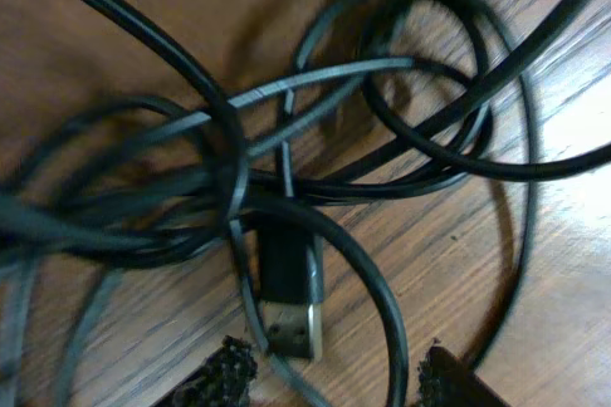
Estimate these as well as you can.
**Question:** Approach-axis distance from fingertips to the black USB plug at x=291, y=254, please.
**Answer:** Still 0.7in.

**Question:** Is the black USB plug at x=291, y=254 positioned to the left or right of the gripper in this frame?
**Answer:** Left, judging by the image.

